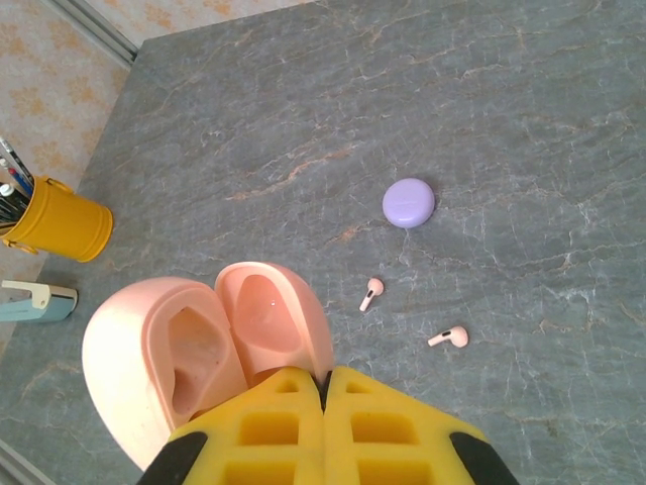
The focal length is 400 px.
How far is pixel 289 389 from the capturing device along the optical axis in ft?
0.262

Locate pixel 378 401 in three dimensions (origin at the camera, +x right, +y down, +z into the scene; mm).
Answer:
(10, 30, 73)

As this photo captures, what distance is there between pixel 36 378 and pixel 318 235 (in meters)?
0.473

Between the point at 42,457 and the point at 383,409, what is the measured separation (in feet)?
2.035

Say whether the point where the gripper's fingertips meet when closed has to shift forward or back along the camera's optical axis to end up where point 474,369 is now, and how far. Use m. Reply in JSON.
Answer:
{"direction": "forward", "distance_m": 0.221}

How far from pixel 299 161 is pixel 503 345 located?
0.972 feet

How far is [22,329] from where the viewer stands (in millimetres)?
615

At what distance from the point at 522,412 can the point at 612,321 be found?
3.67 inches

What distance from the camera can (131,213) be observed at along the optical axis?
58.8 cm

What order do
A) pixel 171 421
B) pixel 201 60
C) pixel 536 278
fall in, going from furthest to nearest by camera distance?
pixel 201 60
pixel 536 278
pixel 171 421

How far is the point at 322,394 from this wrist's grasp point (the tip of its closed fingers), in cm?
1.6

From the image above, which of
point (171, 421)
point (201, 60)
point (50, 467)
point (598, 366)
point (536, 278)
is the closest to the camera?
point (171, 421)

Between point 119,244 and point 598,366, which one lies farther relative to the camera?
point 119,244

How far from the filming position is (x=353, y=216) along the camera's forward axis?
413 millimetres

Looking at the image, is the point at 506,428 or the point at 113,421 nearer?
the point at 113,421

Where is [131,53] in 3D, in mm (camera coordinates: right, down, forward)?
(-397, -378, 795)

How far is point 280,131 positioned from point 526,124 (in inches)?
11.22

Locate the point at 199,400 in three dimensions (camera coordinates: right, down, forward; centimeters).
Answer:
(-2.6, 3.2, 7.8)

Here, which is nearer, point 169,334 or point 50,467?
point 169,334

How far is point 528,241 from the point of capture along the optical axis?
0.329m

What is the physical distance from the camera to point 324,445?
2.38 inches

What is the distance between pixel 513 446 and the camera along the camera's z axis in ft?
0.938

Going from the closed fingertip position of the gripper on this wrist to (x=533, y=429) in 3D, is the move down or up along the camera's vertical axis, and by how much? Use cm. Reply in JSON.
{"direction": "down", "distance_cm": 10.3}

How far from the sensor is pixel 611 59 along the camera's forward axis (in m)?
0.349

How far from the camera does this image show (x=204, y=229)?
1.663 feet

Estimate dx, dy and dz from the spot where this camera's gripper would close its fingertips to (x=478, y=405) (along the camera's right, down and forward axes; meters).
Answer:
(0.118, 0.094, 0.211)

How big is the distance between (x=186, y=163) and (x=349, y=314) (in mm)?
348
